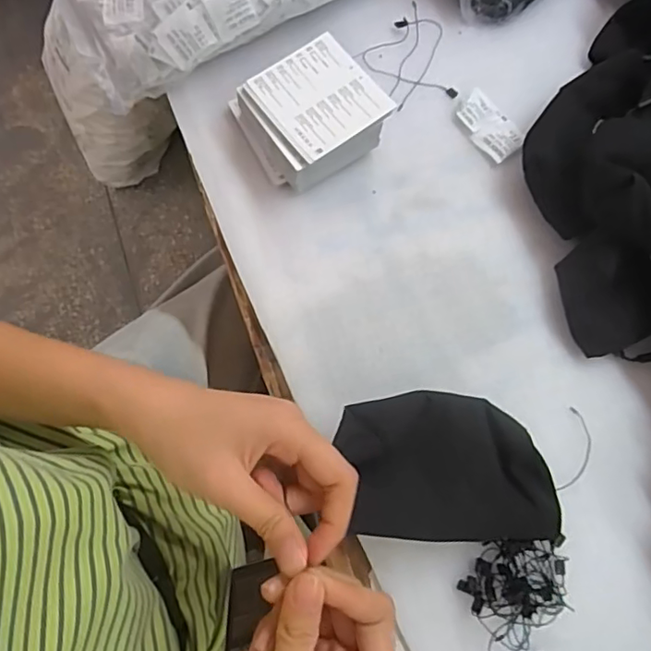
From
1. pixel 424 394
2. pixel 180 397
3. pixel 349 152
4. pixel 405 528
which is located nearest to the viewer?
pixel 180 397

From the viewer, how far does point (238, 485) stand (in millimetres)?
264

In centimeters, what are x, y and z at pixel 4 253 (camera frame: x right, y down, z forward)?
(-74.6, -16.7, 127.2)

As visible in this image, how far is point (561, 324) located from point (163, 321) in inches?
14.87

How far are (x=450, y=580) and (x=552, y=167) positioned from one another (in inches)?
13.31

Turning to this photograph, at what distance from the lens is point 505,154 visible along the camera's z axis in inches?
20.35

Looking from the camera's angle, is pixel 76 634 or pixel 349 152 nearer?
pixel 76 634

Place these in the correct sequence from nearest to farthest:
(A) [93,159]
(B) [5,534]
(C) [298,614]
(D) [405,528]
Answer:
(B) [5,534] < (C) [298,614] < (D) [405,528] < (A) [93,159]

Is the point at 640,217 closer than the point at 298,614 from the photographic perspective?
No

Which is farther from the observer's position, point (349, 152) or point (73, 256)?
point (73, 256)

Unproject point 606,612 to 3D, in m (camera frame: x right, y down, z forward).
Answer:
(0.205, 0.210, 0.412)

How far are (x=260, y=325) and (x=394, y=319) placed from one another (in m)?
0.11

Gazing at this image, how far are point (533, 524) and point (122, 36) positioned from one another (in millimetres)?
534

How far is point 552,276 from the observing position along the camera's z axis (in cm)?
48.6

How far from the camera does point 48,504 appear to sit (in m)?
0.24

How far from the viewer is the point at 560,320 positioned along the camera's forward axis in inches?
18.72

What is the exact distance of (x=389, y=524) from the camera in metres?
0.36

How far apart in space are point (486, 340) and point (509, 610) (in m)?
0.20

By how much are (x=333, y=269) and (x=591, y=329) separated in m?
0.22

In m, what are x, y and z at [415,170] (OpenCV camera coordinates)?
(0.083, -0.144, 0.514)

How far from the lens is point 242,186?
51.3cm

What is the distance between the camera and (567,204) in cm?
46.9

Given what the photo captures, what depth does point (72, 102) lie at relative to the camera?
120.4 centimetres
